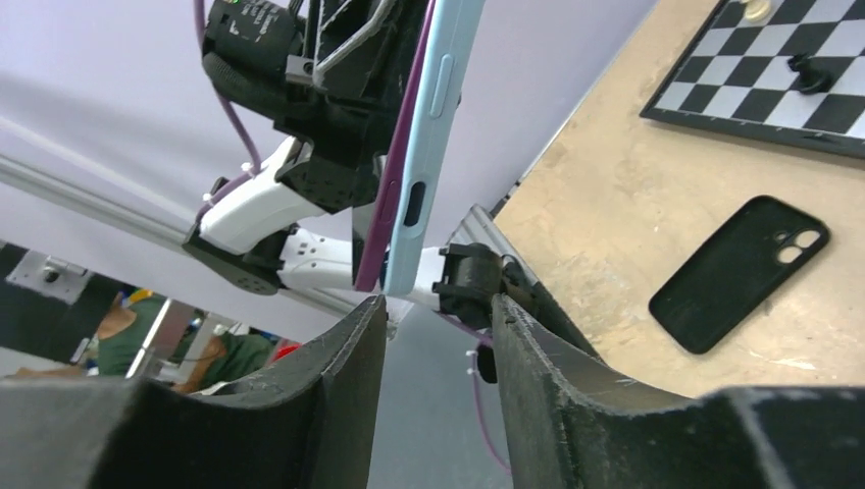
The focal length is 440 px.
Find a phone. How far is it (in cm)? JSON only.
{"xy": [770, 238], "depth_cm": 38.5}
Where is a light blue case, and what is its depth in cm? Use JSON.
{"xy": [449, 30], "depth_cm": 10.9}
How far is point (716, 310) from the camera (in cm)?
39.7
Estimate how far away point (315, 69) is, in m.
0.180
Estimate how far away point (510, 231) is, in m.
0.716
